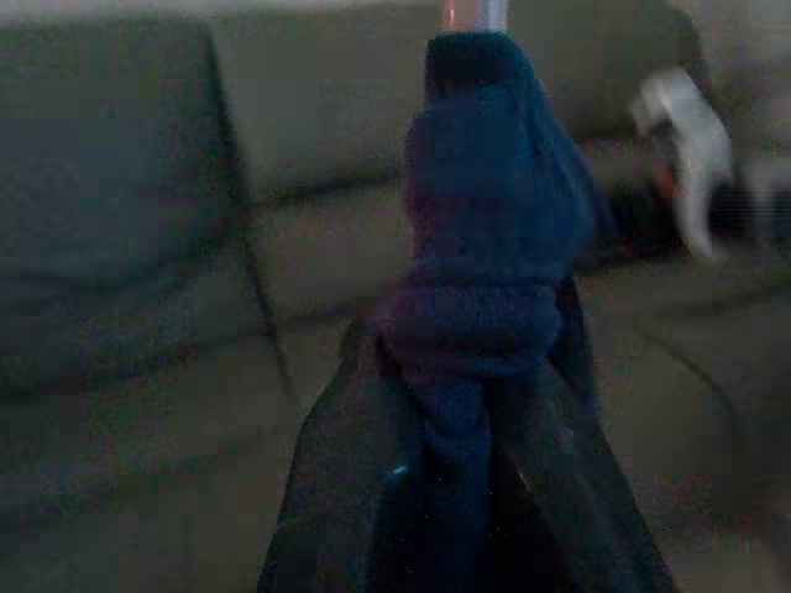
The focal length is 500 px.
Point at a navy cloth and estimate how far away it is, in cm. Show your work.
Position in the image: (503, 200)
Endpoints: (475, 564), (503, 35)
Size in the image = sqrt((503 - 475)^2 + (564 - 35)^2) = 530 px
Real size ≈ 7.8 cm
Depth = focal length * real size / size in the image = 500 * 7.8 / 530 = 7.4 cm
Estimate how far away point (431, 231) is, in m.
0.069
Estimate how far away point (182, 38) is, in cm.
83.9
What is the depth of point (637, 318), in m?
0.863
